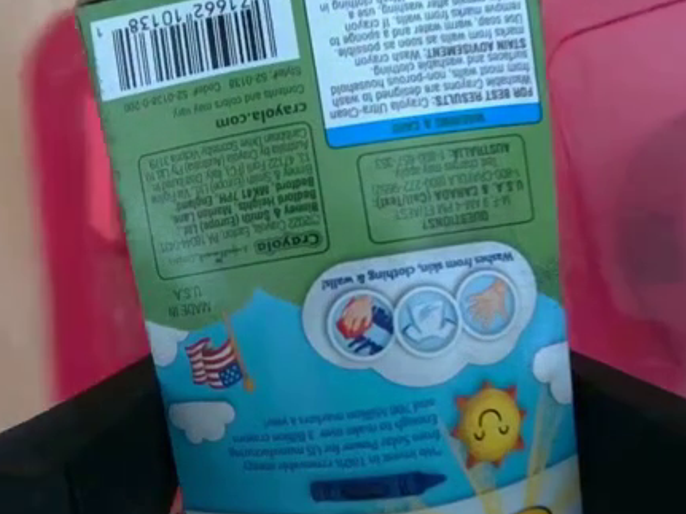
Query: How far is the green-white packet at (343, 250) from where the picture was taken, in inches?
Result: 3.1
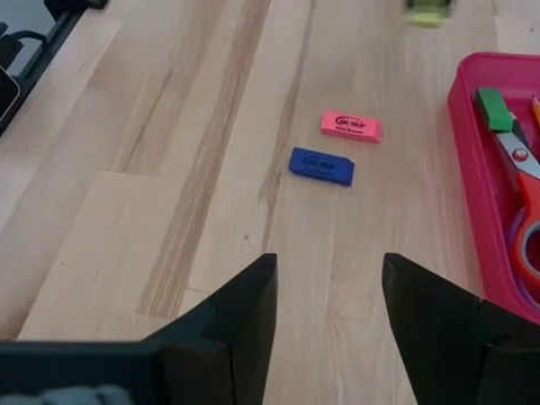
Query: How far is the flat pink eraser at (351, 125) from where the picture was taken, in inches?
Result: 11.7
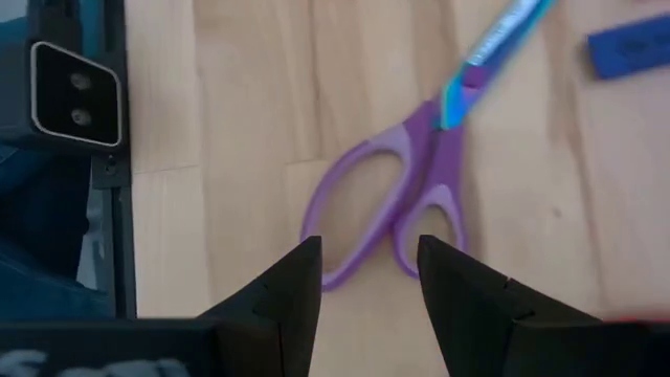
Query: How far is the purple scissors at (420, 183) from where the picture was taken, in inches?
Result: 6.2
